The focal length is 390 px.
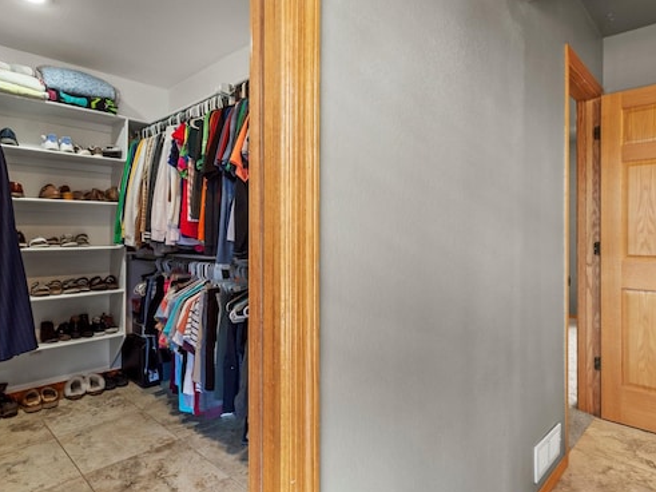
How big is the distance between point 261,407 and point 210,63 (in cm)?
301

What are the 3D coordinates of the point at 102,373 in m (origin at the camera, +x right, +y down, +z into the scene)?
(-1.80, 1.01, 2.94)

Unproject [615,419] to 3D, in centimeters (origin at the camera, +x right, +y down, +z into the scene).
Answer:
(180, 110, 260)

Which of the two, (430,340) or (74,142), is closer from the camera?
(430,340)

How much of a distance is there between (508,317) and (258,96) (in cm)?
120

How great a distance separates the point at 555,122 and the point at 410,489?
172cm

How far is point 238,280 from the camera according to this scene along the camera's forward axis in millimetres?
2186

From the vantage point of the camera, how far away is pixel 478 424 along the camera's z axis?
4.25ft

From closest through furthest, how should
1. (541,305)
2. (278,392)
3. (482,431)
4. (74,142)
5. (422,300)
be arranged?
(278,392) → (422,300) → (482,431) → (541,305) → (74,142)

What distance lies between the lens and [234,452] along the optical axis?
2.01 meters

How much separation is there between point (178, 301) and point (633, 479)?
8.23ft

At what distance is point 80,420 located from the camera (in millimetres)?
2272

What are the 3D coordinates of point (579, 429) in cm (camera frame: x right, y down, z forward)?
(153, 113, 251)

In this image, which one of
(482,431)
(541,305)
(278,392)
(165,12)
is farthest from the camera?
(165,12)

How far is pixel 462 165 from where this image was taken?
1232 mm

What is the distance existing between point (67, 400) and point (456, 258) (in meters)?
2.79

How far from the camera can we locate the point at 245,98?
75.2 inches

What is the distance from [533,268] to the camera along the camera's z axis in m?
1.71

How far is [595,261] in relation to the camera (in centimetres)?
273

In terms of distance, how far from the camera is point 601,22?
254 cm

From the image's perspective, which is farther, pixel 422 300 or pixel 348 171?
pixel 422 300

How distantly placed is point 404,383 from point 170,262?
220cm
